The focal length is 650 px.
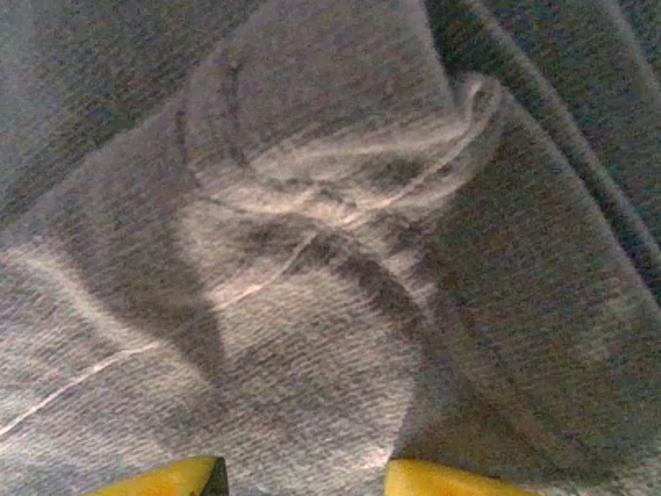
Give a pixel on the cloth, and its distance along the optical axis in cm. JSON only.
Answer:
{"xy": [321, 256], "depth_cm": 7.5}

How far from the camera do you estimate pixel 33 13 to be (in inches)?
2.76

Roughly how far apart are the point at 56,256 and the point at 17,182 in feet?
0.039

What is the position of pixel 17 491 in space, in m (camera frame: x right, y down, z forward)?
(-0.057, 0.045, 0.115)

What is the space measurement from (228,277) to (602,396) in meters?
0.046

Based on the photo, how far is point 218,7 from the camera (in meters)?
0.065

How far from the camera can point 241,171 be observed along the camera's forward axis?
6.7 centimetres

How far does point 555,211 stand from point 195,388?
2.13 inches

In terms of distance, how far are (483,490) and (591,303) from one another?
2.6 centimetres

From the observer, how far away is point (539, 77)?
61mm

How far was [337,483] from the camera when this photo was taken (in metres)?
0.095

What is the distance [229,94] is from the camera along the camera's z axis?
0.215ft

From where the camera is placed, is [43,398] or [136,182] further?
[43,398]

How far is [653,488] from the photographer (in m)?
0.083

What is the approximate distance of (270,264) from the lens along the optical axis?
0.250ft

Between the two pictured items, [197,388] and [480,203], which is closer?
[480,203]

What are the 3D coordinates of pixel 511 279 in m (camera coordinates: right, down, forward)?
(0.020, 0.003, 0.073)
